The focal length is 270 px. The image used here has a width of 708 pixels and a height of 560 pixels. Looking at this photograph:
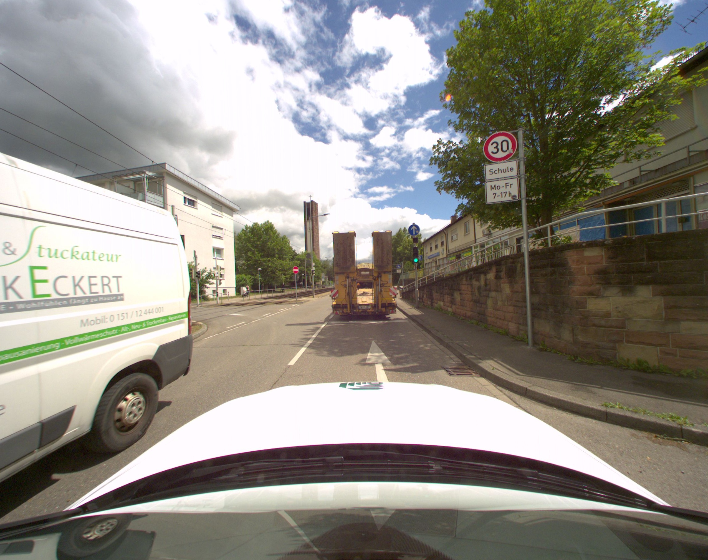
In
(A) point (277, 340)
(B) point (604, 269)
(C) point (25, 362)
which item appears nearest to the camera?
(C) point (25, 362)

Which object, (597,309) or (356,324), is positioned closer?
(597,309)

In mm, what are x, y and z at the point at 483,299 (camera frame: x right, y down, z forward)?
(3550, 525, 7325)

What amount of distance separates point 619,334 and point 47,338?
250 inches

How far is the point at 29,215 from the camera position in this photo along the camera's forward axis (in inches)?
73.7

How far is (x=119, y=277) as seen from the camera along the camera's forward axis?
2509mm

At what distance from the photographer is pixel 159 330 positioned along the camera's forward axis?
2.98 metres

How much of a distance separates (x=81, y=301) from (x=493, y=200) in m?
6.13

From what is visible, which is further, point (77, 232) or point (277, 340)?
point (277, 340)

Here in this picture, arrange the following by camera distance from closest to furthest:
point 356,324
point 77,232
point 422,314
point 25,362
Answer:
point 25,362, point 77,232, point 356,324, point 422,314

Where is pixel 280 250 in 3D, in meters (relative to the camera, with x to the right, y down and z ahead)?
(-13.42, -5.38, 49.80)

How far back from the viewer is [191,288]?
3.61m

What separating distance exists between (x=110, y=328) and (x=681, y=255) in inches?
256

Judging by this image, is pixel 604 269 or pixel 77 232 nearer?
pixel 77 232

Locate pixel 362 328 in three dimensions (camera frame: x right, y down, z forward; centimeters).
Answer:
(30, 155, 873)

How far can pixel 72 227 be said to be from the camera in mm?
2158

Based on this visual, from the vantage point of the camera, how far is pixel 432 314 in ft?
34.1

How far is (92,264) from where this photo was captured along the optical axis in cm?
227

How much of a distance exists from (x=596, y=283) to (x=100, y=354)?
241 inches

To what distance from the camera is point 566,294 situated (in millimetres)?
4416

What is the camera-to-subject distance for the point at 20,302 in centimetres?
178

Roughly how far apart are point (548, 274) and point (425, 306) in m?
9.34

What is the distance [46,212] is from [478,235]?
91.1 ft
